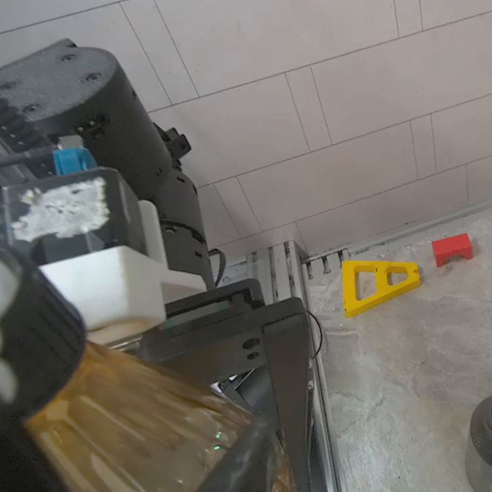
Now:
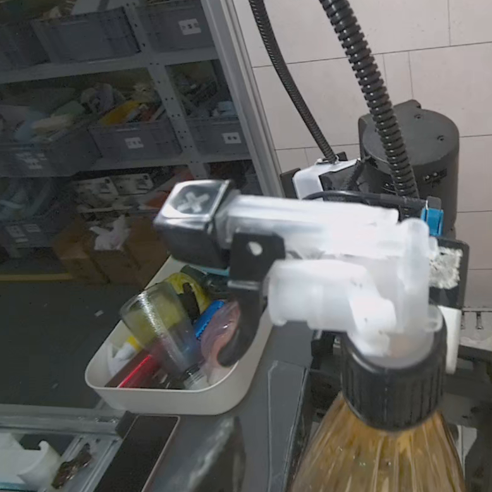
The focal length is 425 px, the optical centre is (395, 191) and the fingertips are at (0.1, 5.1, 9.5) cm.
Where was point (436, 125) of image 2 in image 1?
[87, 63]
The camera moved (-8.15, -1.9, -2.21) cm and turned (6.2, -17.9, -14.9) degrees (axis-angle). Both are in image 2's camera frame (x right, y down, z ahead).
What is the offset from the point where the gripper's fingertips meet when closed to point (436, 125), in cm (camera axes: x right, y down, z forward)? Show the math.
In image 1: (87, 63)
Lens distortion: small
With the camera's turn undone = (87, 63) rotated by (-6.2, 17.9, 14.9) degrees = (290, 79)
Parallax in x = 290 − 436 = -146 px
Pixels from centre = 290 − 395 = -105 px
Depth = (focal length × move right − pixels from centre × move ahead) ÷ parallax = (425 × (-8.15) − (-105) × (-2.21)) ÷ (-146) = (-3463.75 − 232.05) ÷ (-146) = -3695.8 ÷ (-146) = 25.3 cm
Right of the camera ≈ 2.4 cm
Down from the camera ≈ -3.6 cm
From the fingertips = (right, down, depth) − fingertips = (2.4, -3.6, 25.3) − (0.1, 5.1, 9.5) = (2.3, -8.7, 15.8) cm
Is that point where the fingertips would close? no
